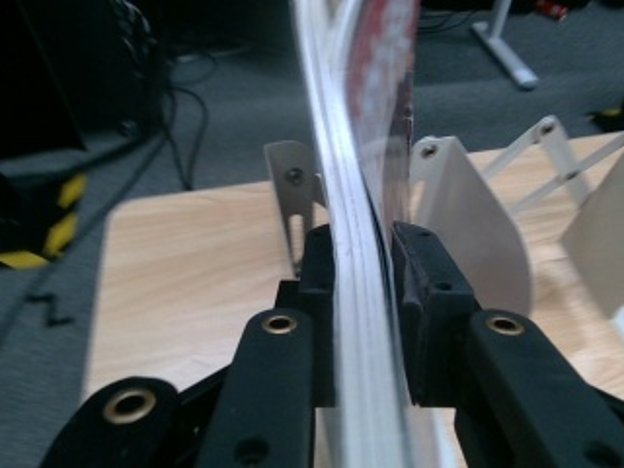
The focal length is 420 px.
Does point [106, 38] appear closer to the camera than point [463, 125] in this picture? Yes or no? yes
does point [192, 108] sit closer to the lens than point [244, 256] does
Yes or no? no
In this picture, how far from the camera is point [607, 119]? approximately 1.43m
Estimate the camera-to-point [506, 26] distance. approximately 1.94m
